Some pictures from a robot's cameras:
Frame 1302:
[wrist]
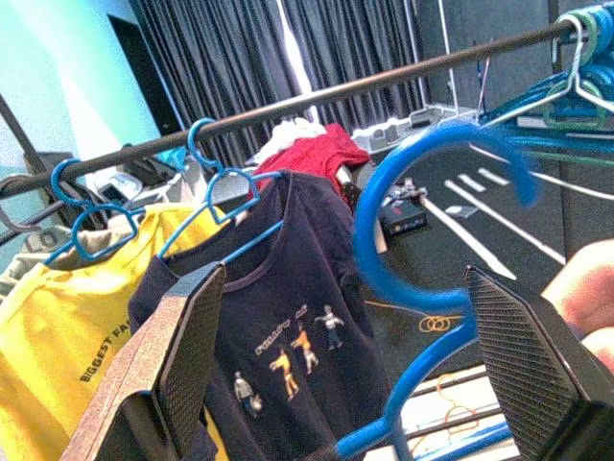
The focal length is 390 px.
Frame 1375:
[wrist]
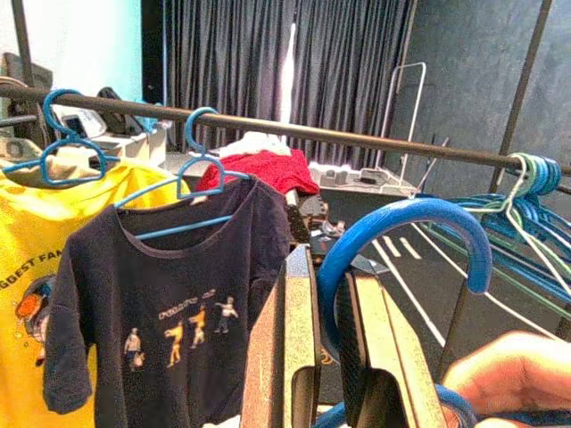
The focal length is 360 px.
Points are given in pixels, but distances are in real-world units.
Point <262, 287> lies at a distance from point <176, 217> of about 183mm.
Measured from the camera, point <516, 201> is 478mm away.
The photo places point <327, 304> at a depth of 90mm.
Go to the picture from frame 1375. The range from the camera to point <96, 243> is 413mm.
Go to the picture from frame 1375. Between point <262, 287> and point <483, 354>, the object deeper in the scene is point <262, 287>.
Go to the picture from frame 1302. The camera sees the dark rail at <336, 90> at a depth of 432mm.
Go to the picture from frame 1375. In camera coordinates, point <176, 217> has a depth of 471mm.
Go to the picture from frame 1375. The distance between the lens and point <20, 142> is 469mm.
